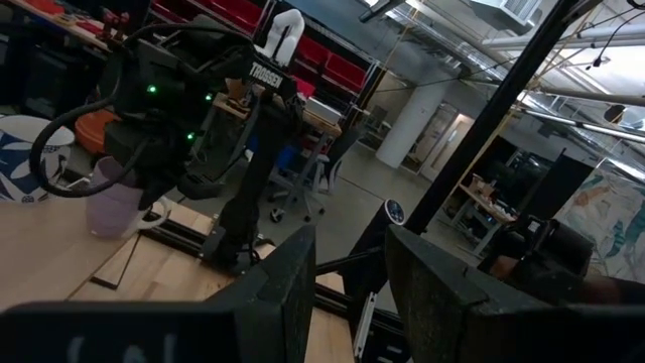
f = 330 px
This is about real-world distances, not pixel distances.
Distance between the spot at pixel (385, 222) and the spot at pixel (630, 169) please
A rough figure will do. Answer: 17 feet
At what distance from the camera does the spot at pixel (568, 162) appear? A rough figure will do. Answer: 8 feet
Is the spot at pixel (248, 75) at less than 0.84 feet from the camera? Answer: no
Camera-to-spot at pixel (466, 76) range? A rough figure will do. Answer: 17 feet
I need the depth offset of the spot at pixel (48, 71) relative to the spot at pixel (153, 230), please. A rough figure will do. Answer: 5 feet
does the camera sit more than 8.3 feet from the spot at pixel (630, 169) Answer: yes
In the actual world, the spot at pixel (466, 76) is how far from the spot at pixel (48, 71)? A rough figure will do. Answer: 17 feet
How far is the spot at pixel (385, 222) from me, looking through this camera? A rough figure will do. Answer: 5 feet
